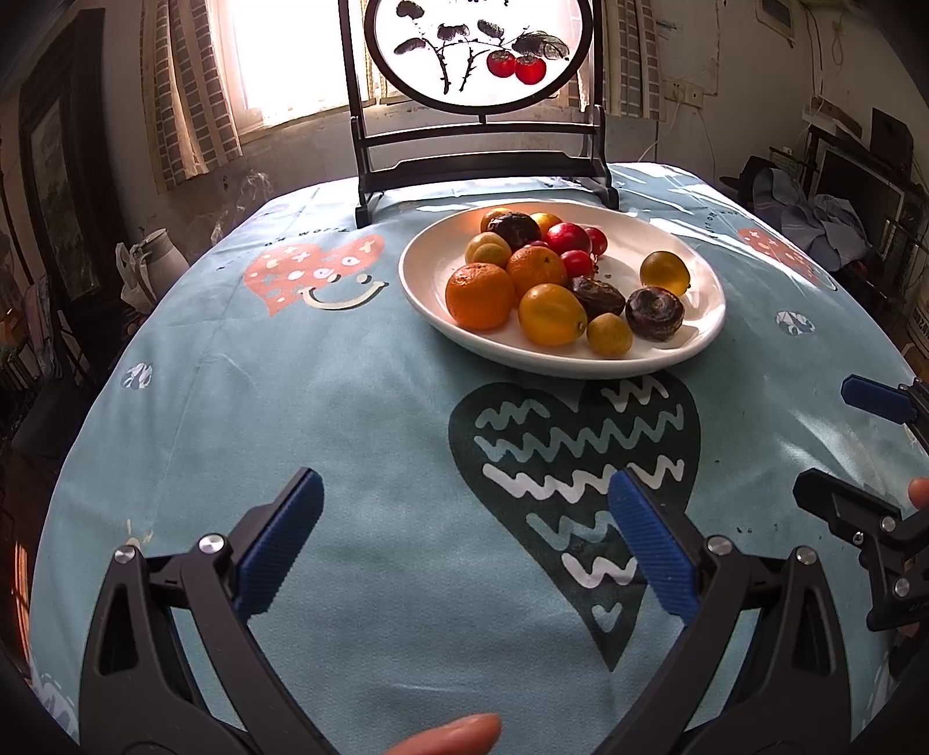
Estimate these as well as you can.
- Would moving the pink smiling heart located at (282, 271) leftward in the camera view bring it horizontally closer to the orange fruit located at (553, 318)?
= no
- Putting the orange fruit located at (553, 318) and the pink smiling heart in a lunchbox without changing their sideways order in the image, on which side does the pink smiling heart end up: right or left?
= left
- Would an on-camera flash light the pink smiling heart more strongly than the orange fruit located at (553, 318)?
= no
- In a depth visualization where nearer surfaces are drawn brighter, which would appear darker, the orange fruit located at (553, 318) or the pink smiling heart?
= the pink smiling heart
